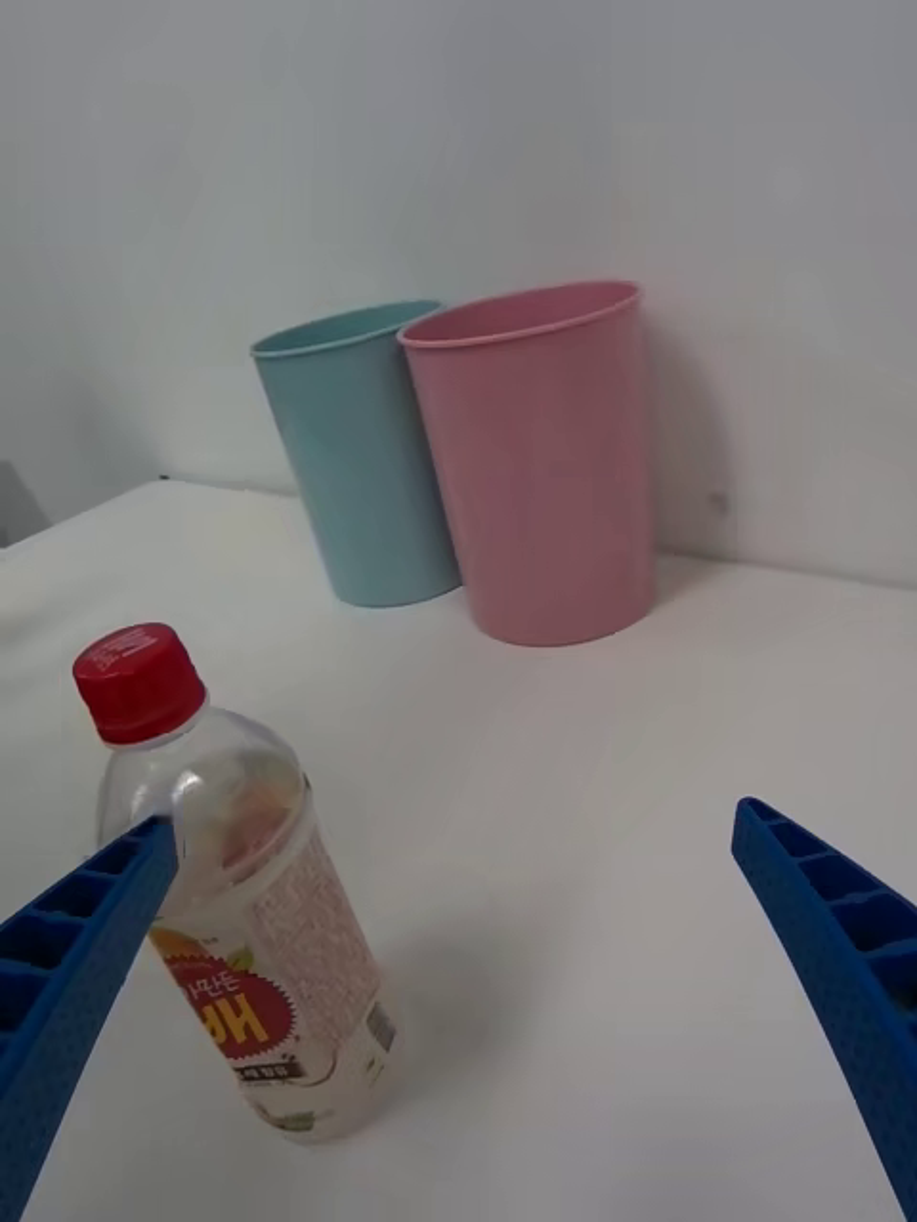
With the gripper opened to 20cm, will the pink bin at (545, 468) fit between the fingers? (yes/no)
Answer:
Yes.
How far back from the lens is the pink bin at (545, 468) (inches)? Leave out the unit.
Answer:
19.0
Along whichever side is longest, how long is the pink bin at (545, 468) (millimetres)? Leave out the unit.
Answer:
266
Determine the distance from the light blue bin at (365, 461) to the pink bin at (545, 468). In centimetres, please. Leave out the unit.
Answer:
16.5
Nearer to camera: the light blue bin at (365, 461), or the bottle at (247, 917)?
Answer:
bottle
